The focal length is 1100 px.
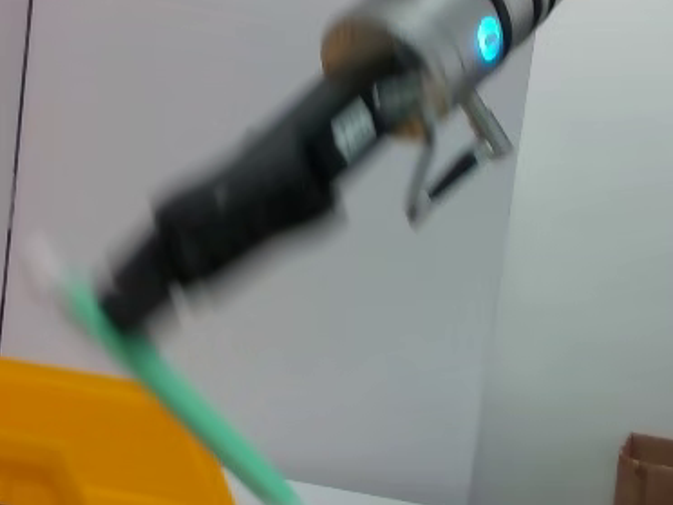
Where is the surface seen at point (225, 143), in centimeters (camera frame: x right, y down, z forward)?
(-8.9, -8.7, 89.0)

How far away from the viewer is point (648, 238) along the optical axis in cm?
261.1

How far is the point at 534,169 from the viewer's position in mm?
2648

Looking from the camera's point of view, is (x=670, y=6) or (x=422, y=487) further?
(x=670, y=6)

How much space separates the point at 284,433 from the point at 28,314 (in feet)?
0.766

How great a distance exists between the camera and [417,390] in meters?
0.873

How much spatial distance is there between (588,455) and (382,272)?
6.314 ft

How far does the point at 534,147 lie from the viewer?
104.21 inches

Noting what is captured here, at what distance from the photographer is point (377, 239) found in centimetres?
87.4

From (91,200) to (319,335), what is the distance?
0.708 feet

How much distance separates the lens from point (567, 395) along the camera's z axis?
2.649 metres

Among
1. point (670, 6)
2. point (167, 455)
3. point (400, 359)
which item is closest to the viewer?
point (167, 455)

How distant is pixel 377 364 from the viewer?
0.878 meters

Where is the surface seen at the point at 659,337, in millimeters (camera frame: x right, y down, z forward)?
(773, 204, 2615)

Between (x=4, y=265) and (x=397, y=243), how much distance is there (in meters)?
0.323

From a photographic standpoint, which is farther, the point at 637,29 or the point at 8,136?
the point at 637,29

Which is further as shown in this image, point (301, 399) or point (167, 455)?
point (301, 399)

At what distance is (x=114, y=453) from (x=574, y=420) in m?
2.197

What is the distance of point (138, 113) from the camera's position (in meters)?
0.901

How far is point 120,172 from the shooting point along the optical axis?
2.966ft

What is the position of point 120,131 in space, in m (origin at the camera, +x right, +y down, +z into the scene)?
(-0.174, -0.097, 0.903)

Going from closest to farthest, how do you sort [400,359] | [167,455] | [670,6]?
1. [167,455]
2. [400,359]
3. [670,6]

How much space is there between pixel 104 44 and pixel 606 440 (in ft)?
6.653
